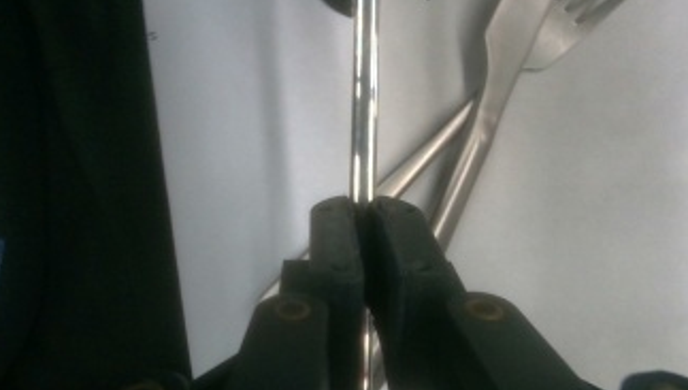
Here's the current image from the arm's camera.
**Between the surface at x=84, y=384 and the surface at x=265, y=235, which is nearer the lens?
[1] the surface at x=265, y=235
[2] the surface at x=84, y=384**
1

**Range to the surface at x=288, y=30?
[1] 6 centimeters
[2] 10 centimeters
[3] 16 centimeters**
3

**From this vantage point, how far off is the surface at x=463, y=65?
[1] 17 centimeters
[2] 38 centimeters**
1

